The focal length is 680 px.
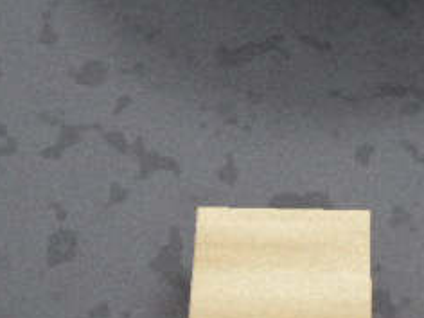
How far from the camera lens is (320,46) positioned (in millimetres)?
191

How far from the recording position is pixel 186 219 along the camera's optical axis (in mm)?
176

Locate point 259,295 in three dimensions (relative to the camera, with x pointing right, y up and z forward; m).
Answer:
(0.009, -0.026, 0.131)

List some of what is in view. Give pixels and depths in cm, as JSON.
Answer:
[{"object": "block", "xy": [281, 304], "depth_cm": 12.9}]

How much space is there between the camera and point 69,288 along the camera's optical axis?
0.173 meters

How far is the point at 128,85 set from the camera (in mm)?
194

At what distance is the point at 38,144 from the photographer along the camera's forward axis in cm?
19.0

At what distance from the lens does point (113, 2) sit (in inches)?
8.07

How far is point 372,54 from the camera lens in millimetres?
188

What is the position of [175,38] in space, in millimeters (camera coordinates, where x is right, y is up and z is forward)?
(-10, 34, 198)

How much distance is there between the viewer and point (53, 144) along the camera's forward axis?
18.9cm
